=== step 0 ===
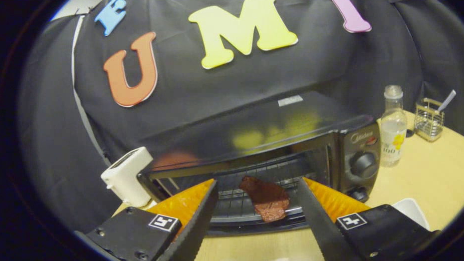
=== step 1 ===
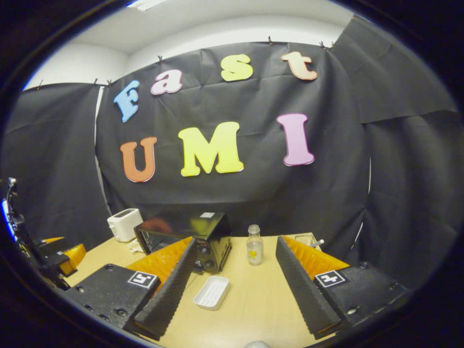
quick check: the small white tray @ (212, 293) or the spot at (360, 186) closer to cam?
The small white tray @ (212, 293) is the nearer one.
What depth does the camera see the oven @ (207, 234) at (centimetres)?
Looks like 45.7 cm.
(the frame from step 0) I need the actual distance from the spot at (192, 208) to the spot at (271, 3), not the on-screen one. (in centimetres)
My estimate is 68.1 cm.
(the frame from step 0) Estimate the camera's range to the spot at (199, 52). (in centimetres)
It's roughly 50.0 cm from the lens.
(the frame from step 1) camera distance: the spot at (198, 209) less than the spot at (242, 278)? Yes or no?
No.
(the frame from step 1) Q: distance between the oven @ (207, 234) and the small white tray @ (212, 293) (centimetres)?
I get 21.9 cm.
